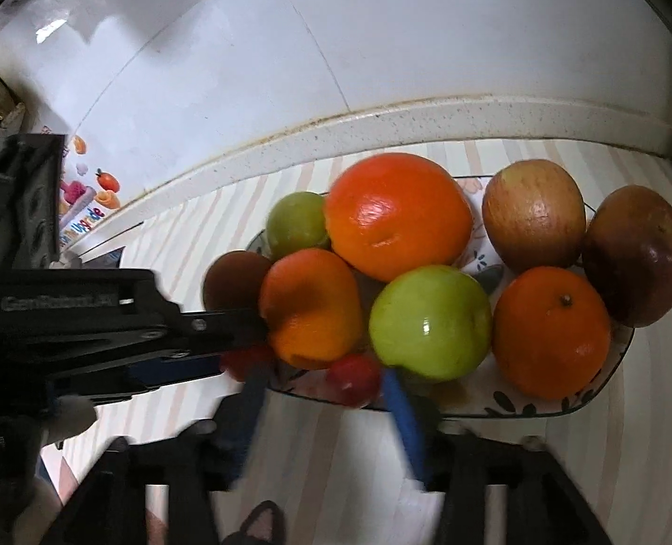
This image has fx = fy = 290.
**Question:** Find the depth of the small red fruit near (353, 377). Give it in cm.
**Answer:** 12.3 cm

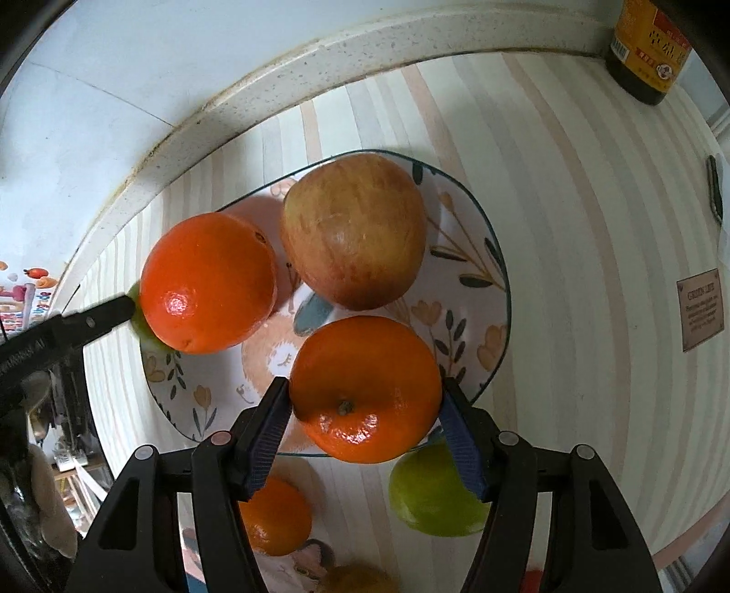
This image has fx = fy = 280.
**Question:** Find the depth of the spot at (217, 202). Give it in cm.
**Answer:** 19.6 cm

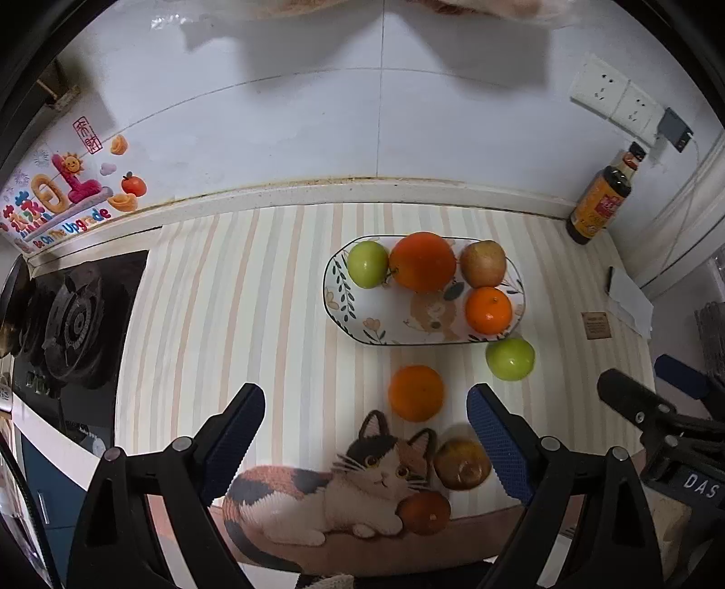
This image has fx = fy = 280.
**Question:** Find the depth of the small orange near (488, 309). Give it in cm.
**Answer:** 29.8 cm

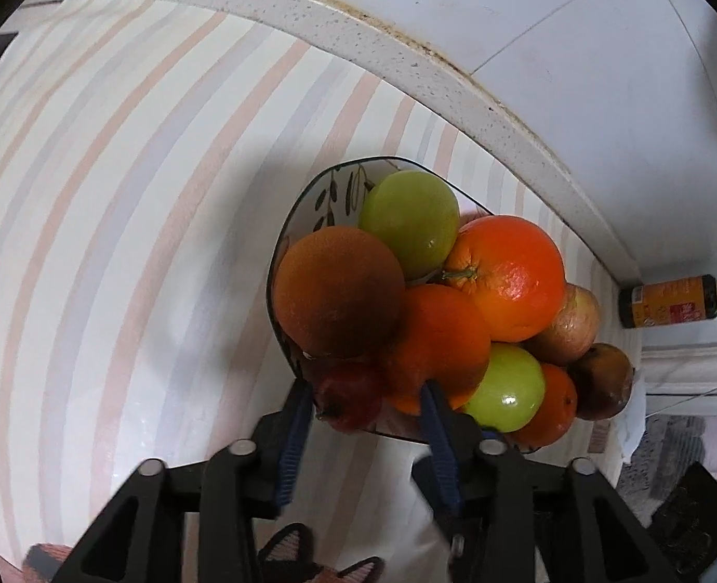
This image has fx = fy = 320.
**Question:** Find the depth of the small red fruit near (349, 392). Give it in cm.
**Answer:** 12.0 cm

